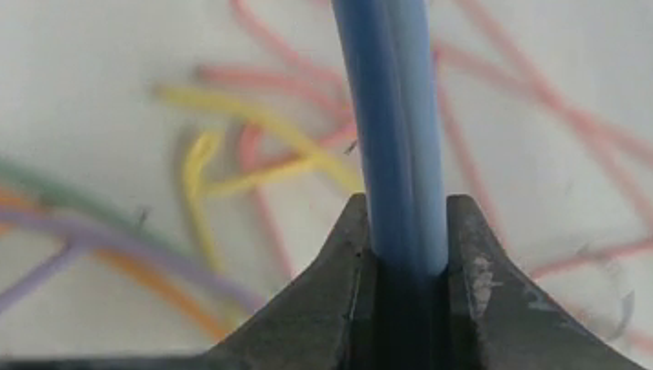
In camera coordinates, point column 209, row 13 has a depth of 39.9 centimeters.
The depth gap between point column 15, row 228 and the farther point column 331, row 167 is 6.2 centimeters.
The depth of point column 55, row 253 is 34.9 centimeters.
